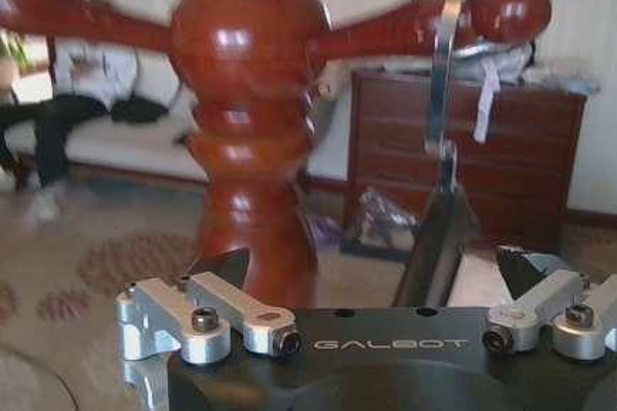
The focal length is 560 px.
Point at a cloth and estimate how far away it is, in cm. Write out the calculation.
Location: (90, 70)
Edges: (55, 69), (135, 81)
Size in pixels = sqrt((135 - 55)^2 + (81 - 69)^2) = 81 px
Physical size ≈ 49.7 cm
Depth = focal length * physical size / size in pixels = 560 * 49.7 / 81 = 343.6 cm
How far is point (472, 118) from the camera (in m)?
2.874
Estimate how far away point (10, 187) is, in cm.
335.4
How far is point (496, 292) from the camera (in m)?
1.407
